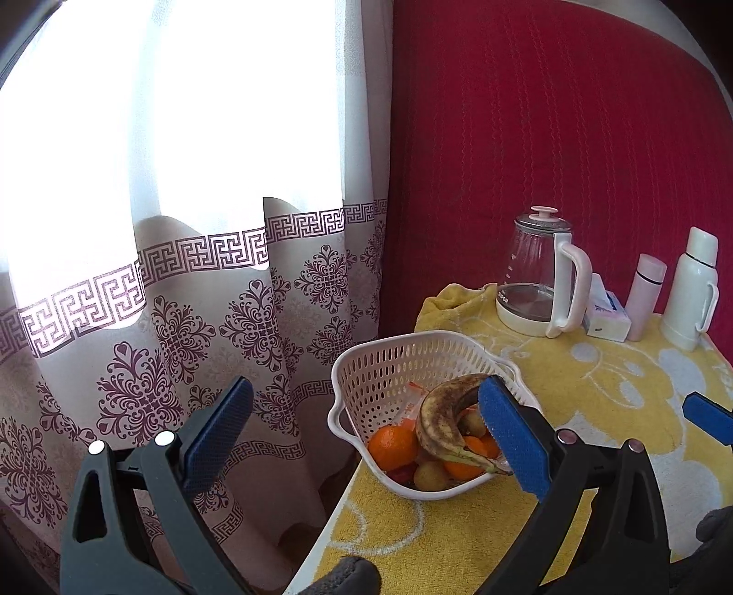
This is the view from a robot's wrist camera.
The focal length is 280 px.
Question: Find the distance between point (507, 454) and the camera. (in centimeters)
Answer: 8cm

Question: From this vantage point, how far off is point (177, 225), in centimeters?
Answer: 32cm

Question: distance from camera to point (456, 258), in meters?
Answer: 0.87m

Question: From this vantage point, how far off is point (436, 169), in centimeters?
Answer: 84cm

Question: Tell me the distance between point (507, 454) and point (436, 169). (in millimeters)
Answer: 921mm

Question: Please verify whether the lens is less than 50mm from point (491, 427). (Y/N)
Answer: N

